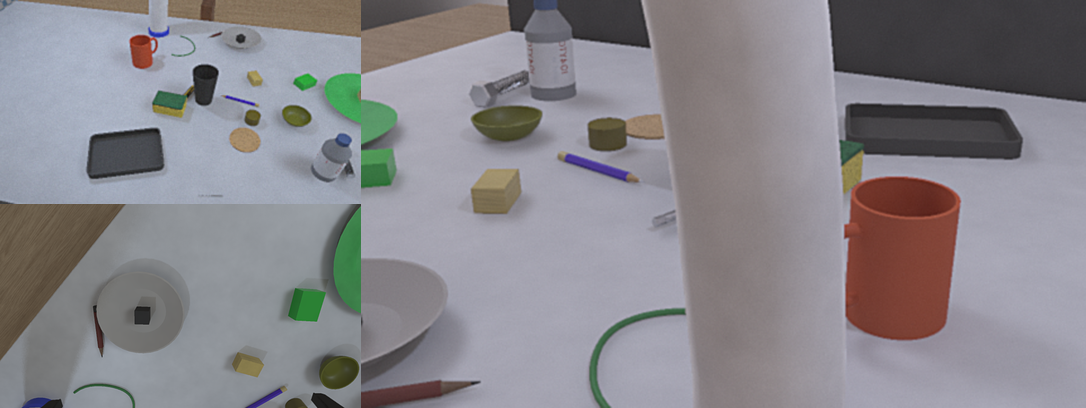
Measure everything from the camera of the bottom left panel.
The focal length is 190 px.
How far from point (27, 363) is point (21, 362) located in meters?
0.011

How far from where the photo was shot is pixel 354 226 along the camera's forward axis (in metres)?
0.333

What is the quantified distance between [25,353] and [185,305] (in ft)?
1.119

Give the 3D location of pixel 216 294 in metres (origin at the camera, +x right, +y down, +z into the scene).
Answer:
(0.071, -0.022, 0.373)

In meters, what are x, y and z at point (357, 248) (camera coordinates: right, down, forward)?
(0.325, -0.105, 0.353)

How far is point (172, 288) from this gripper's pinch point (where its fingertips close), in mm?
267

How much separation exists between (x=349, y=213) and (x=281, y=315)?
0.694ft

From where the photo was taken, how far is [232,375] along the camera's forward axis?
43.3cm

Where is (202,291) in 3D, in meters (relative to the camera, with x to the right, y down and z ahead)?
(0.043, -0.028, 0.370)

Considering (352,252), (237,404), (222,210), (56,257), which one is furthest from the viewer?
(56,257)

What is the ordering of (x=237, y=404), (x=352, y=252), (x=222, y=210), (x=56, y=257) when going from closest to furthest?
(x=222, y=210) < (x=352, y=252) < (x=237, y=404) < (x=56, y=257)

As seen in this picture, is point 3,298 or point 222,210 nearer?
point 222,210

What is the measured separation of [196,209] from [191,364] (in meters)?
0.305

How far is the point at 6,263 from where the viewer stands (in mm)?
1223

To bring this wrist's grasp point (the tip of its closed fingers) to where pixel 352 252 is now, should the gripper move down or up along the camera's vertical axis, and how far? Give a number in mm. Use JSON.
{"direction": "up", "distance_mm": 139}

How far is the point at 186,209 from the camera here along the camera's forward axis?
1.064ft

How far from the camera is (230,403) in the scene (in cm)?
45.7

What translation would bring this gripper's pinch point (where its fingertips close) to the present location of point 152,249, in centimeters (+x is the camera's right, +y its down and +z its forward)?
(-5.2, -14.1, 25.9)

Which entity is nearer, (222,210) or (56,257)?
(222,210)

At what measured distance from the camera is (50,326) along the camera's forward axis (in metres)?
0.377

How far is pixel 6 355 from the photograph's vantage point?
39.2 cm

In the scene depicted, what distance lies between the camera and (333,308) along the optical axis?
0.394m

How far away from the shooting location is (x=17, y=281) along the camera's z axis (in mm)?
1260

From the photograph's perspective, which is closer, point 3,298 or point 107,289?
point 107,289

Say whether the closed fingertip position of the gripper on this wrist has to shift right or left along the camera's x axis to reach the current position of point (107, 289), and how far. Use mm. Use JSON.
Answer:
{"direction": "left", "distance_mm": 132}

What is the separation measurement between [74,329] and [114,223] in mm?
217

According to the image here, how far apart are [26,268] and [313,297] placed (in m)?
1.534
